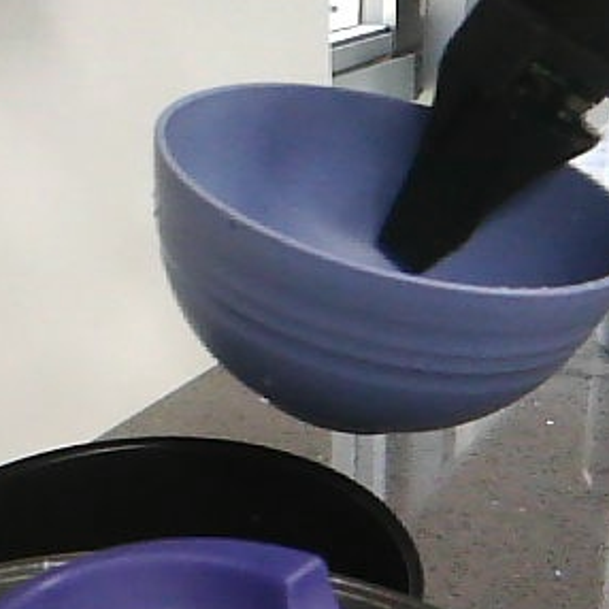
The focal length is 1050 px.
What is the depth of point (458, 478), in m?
0.638
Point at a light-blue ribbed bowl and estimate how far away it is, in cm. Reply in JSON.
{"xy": [280, 177], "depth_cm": 38.3}
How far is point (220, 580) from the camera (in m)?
0.116
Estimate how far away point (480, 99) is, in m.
0.351
